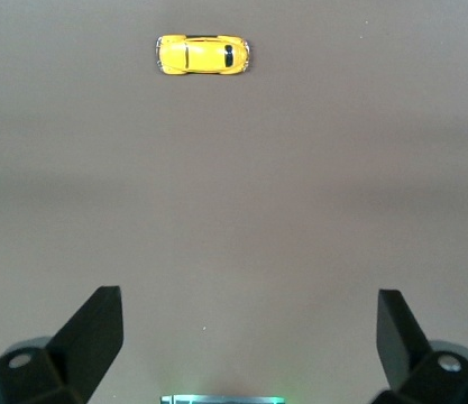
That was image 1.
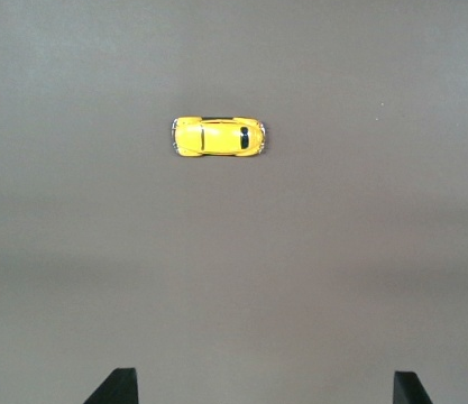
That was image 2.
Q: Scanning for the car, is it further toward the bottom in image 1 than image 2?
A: no
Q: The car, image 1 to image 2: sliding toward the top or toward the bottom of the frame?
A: toward the bottom
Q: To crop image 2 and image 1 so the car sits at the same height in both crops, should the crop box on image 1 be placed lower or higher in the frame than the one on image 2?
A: higher
